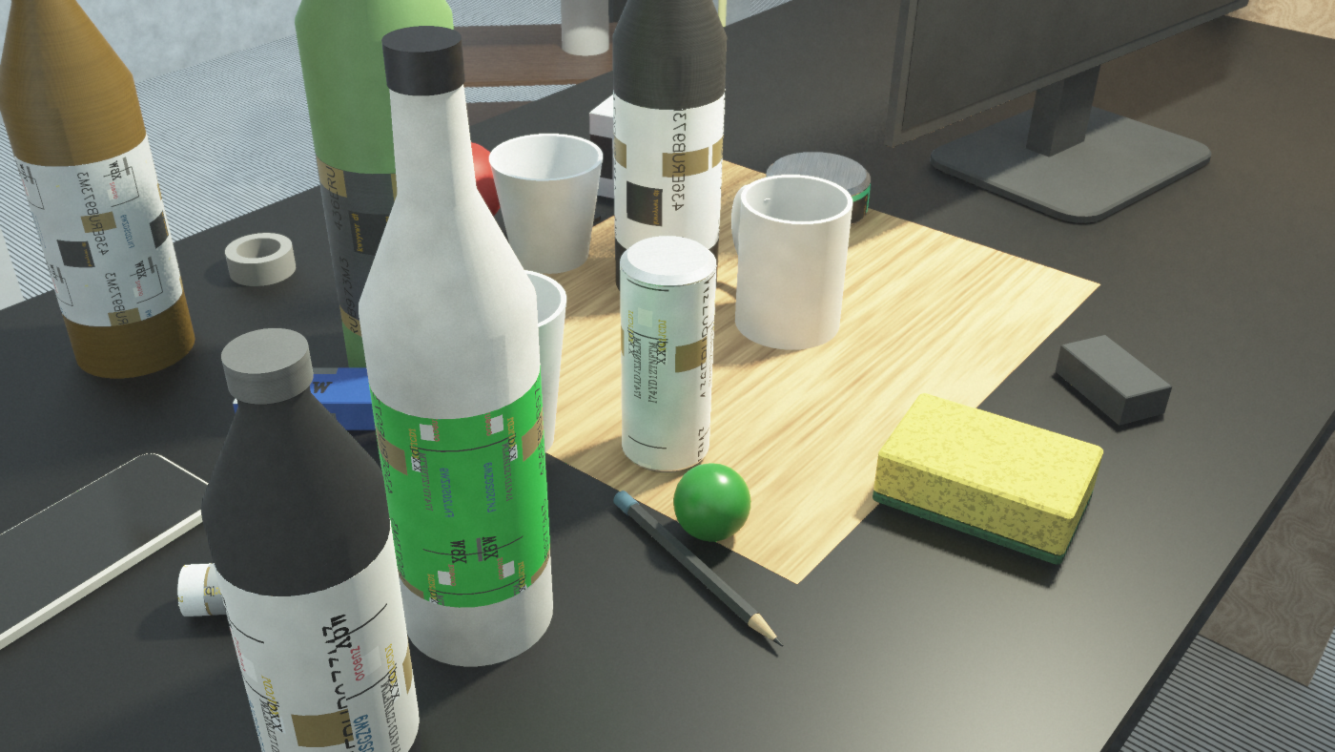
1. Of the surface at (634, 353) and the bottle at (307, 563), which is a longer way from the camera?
That would be the surface at (634, 353).
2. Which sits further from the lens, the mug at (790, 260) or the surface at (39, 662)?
That would be the mug at (790, 260).
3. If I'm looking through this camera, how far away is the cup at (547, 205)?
Close to 89.0 centimetres.
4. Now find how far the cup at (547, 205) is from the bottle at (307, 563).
Roughly 47.6 centimetres in a straight line.
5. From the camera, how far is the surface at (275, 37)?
Estimated at 399.7 centimetres.
